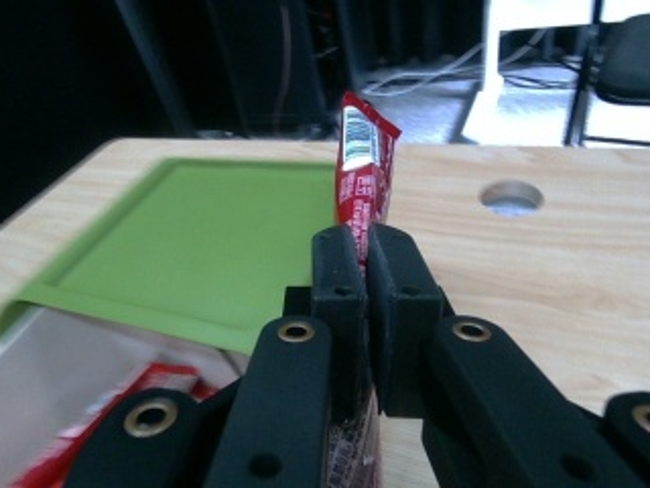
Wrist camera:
1. Who is nearer to the camera, the single red sachet @ x=366, y=167 or the surface at x=17, y=377?
single red sachet @ x=366, y=167
2. How far off is the surface at x=17, y=377 from the surface at x=405, y=66? (in metres) Digits only.
1.909
3. Camera-to-surface at x=518, y=301 range? (in metres) Digits only.
0.301
4. How long would a straight line from the single red sachet @ x=366, y=167 to the surface at x=23, y=57 be? (in metres) Digits only.
1.137
